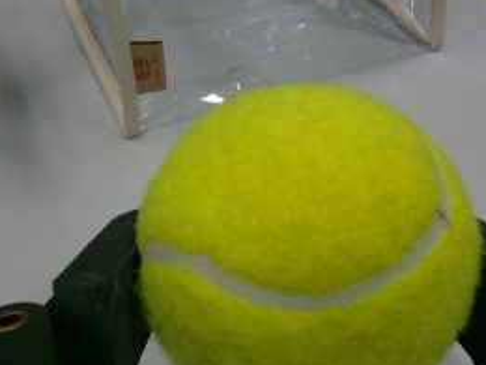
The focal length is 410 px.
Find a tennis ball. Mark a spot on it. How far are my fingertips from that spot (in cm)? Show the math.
Where the fingertips would meet: at (291, 233), depth ≈ 11.2 cm
Tennis ball: at (307, 229), depth ≈ 5.9 cm
Forward = object depth - fingertip depth = 5.9 - 11.2 = -5.3 cm
Right of the fingertips ≈ -0.2 cm
Down from the fingertips ≈ -0.4 cm
Distance = sqrt(forward^2 + right^2 + down^2) = sqrt((-5.3)^2 + (-0.2)^2 + (-0.4)^2) = 5.3 cm
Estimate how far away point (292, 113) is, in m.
0.067
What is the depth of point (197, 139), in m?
0.071
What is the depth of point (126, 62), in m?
0.214
